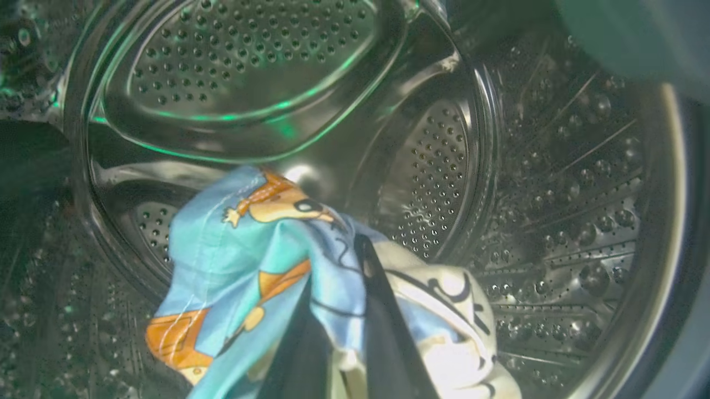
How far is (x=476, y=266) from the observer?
364 millimetres

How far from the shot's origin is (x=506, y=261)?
1.071ft

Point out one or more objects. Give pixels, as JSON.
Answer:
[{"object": "perforated steel drum", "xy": [555, 165]}]

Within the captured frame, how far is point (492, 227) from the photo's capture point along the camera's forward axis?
0.34 metres
